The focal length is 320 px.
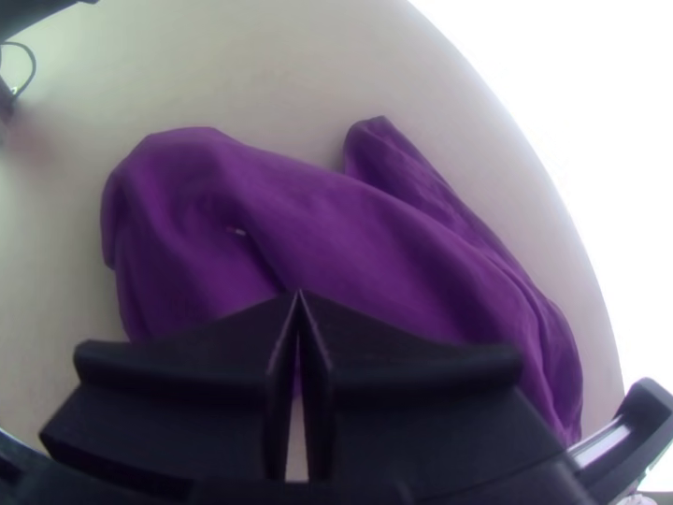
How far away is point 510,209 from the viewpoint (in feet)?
1.080

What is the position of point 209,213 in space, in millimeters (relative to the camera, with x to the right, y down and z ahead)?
(-72, -21, 173)

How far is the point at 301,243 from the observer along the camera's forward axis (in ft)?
0.592

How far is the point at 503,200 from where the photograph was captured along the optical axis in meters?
0.330

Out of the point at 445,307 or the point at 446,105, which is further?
the point at 446,105

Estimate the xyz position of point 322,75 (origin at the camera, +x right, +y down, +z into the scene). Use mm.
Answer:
(-12, -199, 324)

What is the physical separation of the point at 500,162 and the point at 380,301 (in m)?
0.270

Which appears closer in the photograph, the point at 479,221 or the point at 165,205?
the point at 165,205

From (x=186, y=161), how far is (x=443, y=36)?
1.510 ft

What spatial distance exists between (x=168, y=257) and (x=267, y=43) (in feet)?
0.995

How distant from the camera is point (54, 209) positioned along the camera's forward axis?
0.707 feet

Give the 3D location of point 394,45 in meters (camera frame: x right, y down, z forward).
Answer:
(0.089, -0.280, 0.371)

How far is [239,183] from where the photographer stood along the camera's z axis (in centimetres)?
17.6

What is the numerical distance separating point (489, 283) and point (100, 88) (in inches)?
17.00

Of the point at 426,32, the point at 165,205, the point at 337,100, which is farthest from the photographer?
the point at 426,32

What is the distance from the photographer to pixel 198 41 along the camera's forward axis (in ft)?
0.998

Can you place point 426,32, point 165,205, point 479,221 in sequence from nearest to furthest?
1. point 165,205
2. point 479,221
3. point 426,32

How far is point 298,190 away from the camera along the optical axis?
198 millimetres

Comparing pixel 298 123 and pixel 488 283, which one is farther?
pixel 298 123

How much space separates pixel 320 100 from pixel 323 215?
180 millimetres

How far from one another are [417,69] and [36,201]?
477 millimetres

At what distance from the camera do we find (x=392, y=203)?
0.215m

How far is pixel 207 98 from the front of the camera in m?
0.284
